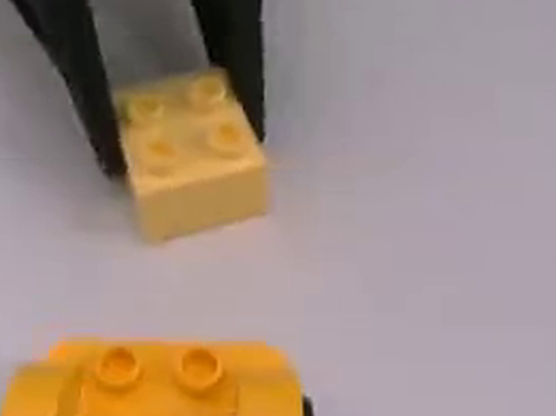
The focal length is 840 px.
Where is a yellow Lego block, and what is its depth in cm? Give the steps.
Pixel: (194, 156)
Endpoints: (174, 80), (211, 227)
Apparent size = √((211 - 174)² + (227 - 80)²) = 152 px
Actual size ≈ 3.9 cm
Distance from the camera = focal length × actual size / apparent size = 840 × 3.9 / 152 = 21.6 cm
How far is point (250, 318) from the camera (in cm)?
19.7
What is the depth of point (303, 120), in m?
0.23
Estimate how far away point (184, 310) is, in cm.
19.9
